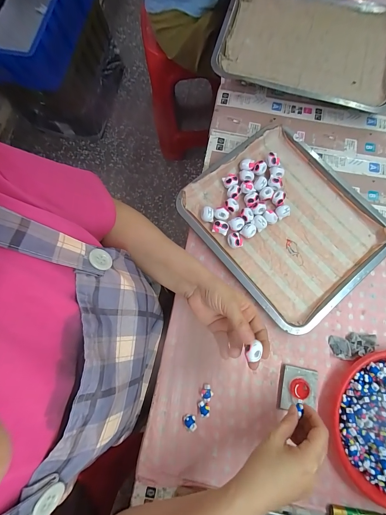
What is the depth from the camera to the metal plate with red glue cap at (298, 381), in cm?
37.2
